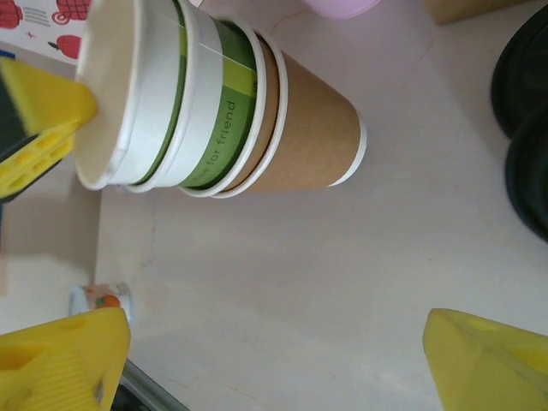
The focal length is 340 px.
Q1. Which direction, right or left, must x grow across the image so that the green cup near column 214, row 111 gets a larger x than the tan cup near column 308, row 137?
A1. Left

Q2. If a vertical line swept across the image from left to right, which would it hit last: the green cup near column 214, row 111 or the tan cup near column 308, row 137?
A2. The tan cup

